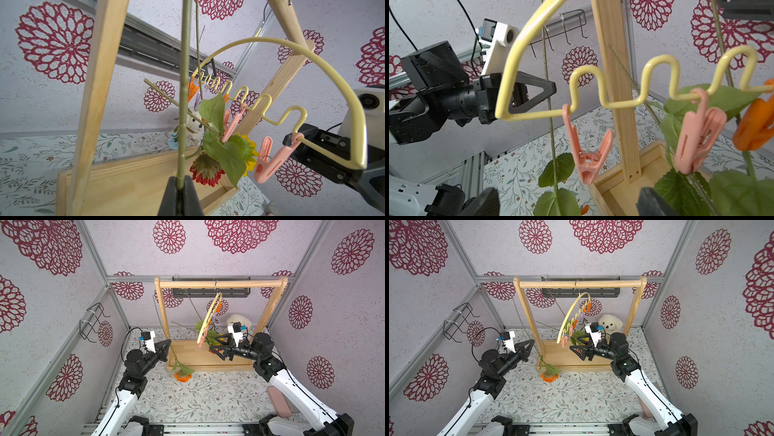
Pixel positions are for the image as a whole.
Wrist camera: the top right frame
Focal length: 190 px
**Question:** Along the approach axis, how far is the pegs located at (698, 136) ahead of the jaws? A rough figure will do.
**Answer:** 5 cm

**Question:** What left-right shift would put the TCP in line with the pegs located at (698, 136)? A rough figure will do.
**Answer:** Right: 10 cm

